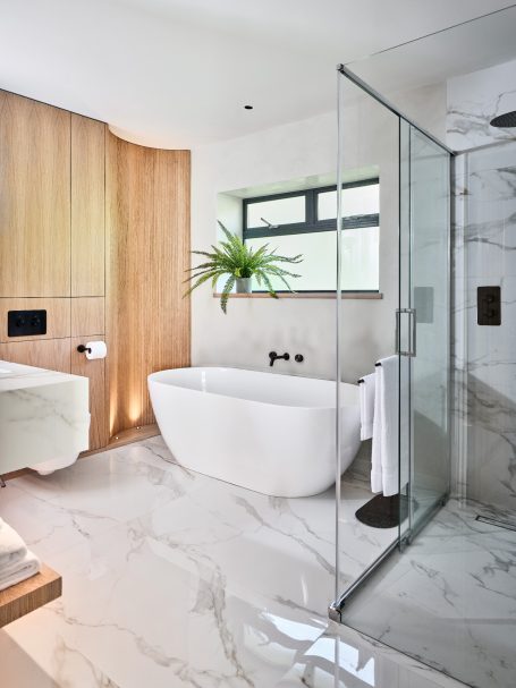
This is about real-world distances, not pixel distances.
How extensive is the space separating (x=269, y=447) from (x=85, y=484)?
3.84 ft

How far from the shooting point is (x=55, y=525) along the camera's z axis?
8.49 feet

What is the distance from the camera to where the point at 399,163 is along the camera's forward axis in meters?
1.98

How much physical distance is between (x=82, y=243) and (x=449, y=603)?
3.07 meters

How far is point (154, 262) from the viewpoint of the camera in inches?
167

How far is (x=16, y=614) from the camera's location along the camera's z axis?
104cm

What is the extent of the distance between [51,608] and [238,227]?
3.27 metres

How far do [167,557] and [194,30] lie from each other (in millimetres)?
2402

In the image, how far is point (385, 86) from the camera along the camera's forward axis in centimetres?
193

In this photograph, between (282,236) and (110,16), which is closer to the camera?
(110,16)

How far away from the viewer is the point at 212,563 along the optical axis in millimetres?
2238

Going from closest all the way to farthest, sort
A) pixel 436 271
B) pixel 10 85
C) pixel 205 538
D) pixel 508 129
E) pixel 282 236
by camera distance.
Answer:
pixel 508 129
pixel 436 271
pixel 205 538
pixel 10 85
pixel 282 236

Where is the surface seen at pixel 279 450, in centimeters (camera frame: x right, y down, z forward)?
(12, 59, 284)

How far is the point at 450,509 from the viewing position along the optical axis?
1.92 m

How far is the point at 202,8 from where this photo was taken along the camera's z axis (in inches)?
85.9

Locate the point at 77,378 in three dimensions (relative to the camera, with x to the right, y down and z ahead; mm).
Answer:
(-340, 64, 969)

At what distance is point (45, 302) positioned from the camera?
11.1ft

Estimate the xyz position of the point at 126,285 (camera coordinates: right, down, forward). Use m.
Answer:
(-1.04, -0.47, 4.08)

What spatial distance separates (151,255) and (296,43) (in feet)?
7.03

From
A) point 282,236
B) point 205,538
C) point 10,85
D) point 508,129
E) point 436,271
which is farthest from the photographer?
point 282,236

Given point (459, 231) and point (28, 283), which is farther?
point (28, 283)

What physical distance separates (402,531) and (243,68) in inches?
96.4

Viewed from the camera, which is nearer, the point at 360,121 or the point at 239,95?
the point at 360,121
